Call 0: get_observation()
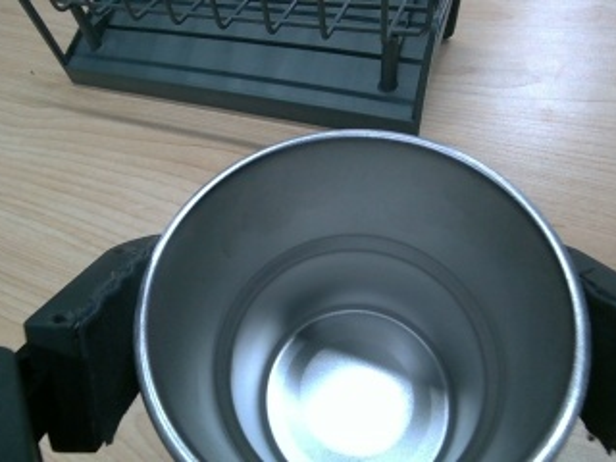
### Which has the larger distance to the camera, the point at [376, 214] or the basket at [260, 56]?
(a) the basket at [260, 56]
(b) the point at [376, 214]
(a)

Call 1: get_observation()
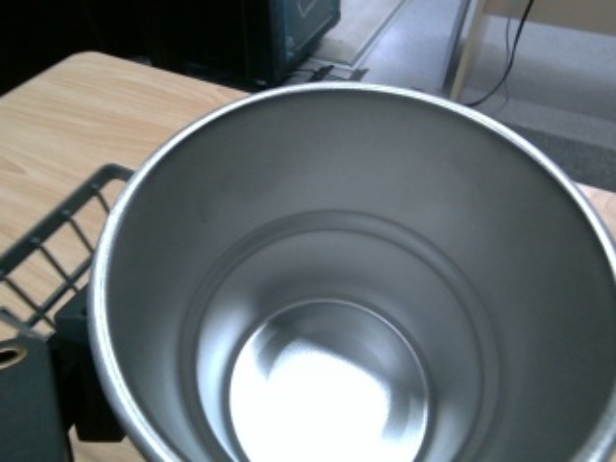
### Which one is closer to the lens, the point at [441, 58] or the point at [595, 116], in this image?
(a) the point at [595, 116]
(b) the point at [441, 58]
(a)

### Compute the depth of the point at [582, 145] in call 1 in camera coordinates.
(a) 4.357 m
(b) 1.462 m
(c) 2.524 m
(b)

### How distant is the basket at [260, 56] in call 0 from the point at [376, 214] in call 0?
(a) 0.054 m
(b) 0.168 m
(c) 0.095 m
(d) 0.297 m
(b)

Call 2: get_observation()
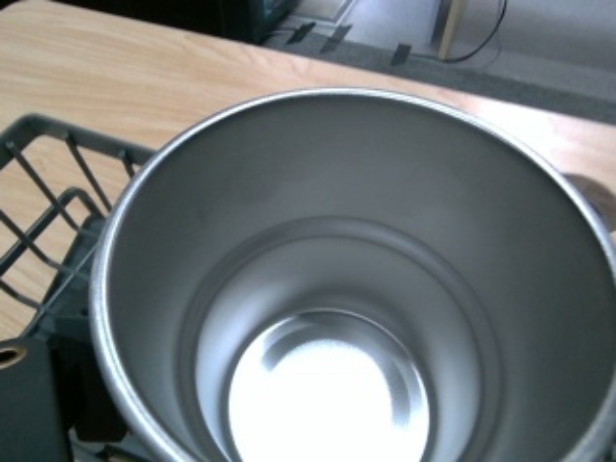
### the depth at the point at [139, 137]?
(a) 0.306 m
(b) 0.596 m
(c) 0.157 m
(a)

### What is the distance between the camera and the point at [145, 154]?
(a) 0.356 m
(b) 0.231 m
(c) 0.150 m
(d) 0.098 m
(c)

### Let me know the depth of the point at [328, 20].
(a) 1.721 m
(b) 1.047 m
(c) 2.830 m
(a)

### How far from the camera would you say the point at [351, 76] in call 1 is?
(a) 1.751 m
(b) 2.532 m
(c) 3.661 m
(a)

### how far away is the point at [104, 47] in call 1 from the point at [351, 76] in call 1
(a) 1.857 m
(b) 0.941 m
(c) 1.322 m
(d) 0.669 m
(b)

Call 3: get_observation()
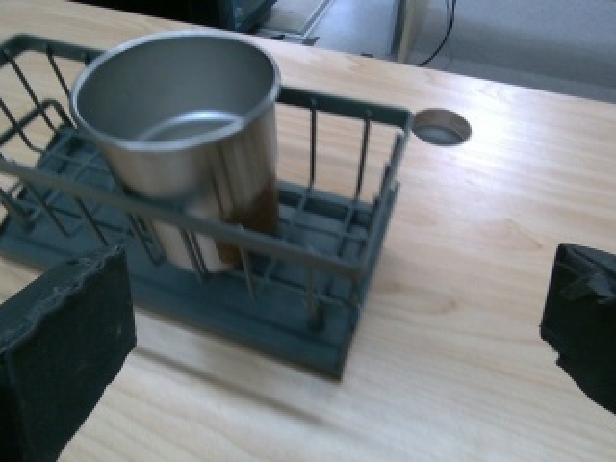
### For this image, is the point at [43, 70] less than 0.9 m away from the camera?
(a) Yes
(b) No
(a)

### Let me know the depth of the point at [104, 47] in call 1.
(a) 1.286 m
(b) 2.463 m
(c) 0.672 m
(a)

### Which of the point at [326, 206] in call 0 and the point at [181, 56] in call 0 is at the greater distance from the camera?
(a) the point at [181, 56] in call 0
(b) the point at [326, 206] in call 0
(a)

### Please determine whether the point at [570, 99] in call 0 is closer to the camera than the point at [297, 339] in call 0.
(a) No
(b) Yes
(a)

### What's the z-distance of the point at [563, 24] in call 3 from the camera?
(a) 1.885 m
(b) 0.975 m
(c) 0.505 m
(a)

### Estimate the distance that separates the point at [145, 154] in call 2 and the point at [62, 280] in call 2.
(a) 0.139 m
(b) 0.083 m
(b)

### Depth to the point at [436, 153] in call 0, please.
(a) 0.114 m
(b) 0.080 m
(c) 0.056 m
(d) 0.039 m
(b)

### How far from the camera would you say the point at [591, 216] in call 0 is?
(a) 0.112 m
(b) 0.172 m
(b)

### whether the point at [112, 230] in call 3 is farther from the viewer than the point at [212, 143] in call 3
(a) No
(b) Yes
(b)

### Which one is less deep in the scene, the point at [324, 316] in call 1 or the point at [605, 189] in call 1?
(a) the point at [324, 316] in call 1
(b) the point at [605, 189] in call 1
(a)

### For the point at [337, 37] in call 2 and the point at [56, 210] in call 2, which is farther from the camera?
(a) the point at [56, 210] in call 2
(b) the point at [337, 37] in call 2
(b)

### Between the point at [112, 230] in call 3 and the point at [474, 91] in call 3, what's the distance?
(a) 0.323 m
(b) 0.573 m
(a)

